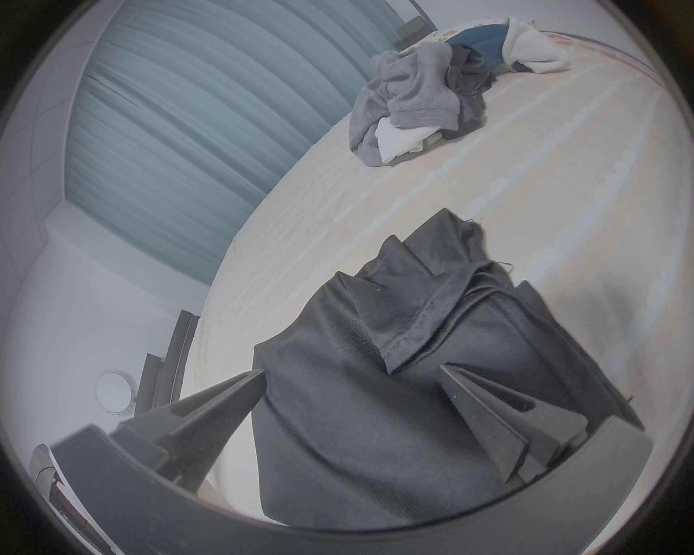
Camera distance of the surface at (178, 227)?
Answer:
roughly 58.5 in
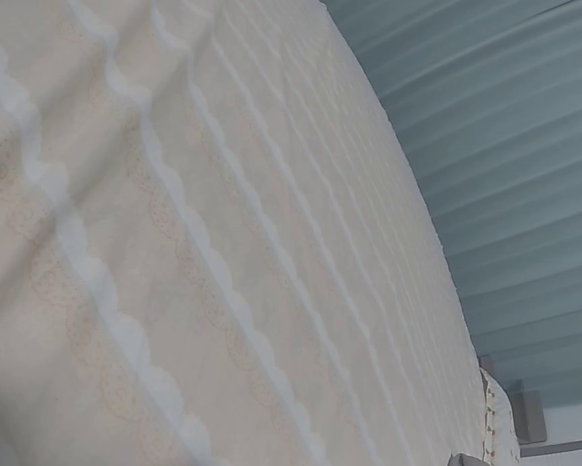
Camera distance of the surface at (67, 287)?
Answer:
roughly 4.7 in
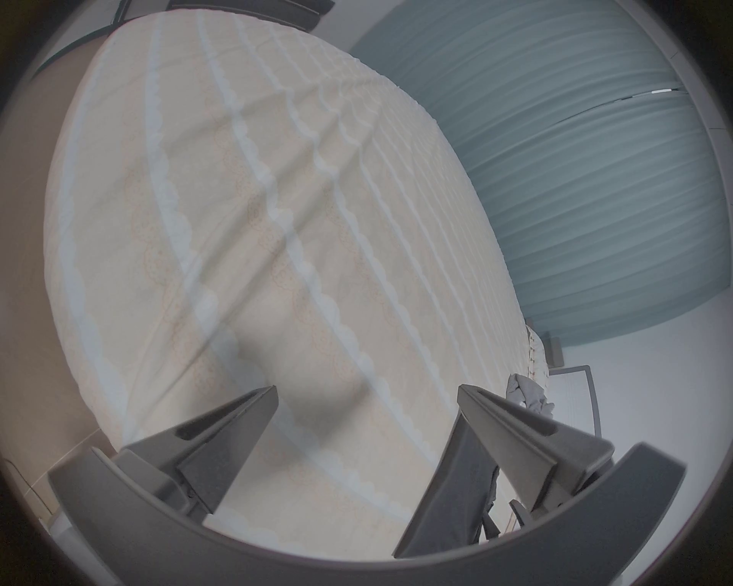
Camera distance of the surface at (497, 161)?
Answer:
roughly 41.9 in
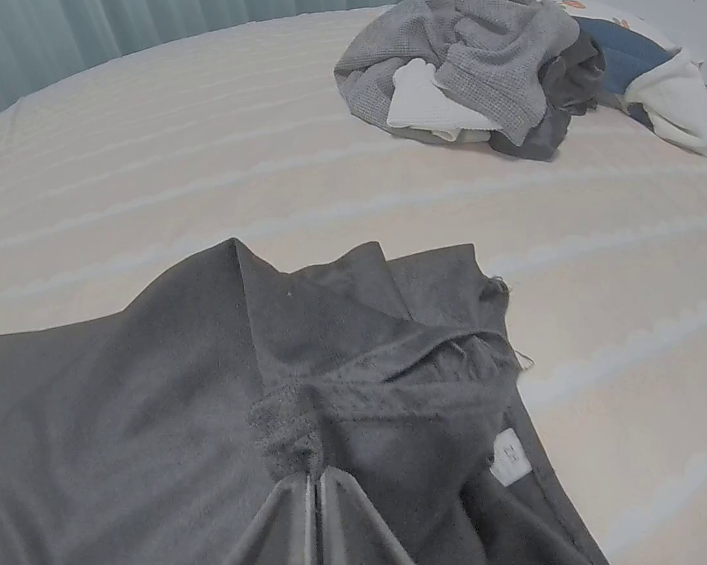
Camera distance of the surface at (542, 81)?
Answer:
roughly 10.6 in
